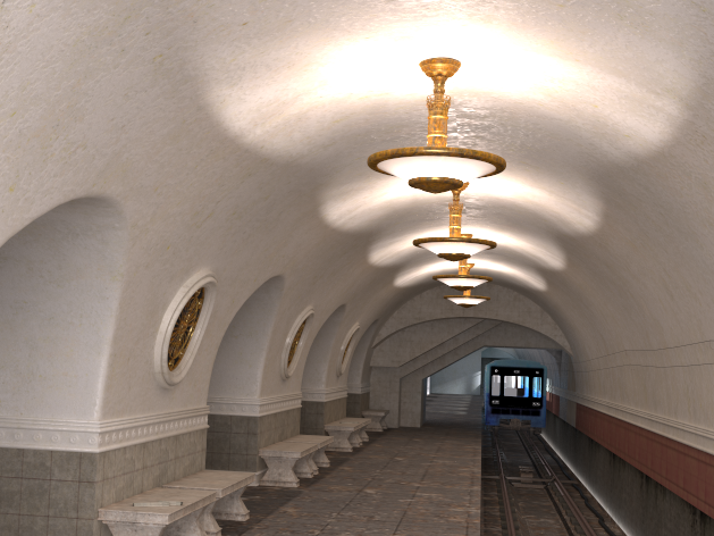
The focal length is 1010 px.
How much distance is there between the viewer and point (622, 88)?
274 inches

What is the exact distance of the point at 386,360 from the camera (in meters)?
27.4

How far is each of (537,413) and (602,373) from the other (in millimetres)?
15944

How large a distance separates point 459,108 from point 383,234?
21.4 feet

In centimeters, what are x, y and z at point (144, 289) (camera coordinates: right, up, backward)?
(-180, -18, -850)

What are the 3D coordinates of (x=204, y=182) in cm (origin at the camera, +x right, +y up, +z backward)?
(-123, 69, -816)

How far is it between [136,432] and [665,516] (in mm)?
8189

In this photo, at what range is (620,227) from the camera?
11.1 meters

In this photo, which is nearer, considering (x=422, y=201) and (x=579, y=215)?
(x=579, y=215)

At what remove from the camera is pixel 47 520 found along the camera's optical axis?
26.7ft

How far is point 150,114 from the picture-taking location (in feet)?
21.1

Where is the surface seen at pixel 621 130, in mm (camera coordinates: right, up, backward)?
(2045, 1064, -7881)

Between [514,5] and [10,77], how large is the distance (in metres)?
2.96

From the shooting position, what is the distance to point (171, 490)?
9.53 metres

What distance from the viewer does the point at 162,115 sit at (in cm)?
656

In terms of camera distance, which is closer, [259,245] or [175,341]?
[175,341]

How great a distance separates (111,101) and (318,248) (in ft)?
24.5

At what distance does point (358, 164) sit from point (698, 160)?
12.8 feet

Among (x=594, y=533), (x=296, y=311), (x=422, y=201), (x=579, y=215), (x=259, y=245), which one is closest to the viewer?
(x=259, y=245)

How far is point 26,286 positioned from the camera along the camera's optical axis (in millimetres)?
8085

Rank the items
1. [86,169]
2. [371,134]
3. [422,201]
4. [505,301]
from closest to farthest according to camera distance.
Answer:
[86,169], [371,134], [422,201], [505,301]

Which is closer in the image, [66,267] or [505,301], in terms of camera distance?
[66,267]

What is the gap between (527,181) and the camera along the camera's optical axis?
11.4 m
